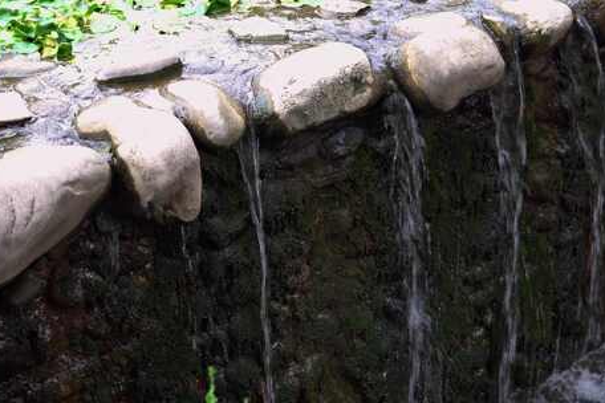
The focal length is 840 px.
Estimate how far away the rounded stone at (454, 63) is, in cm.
235.0
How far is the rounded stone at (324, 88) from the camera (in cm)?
213.5
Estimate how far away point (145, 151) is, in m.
1.847
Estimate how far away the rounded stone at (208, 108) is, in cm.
198.5
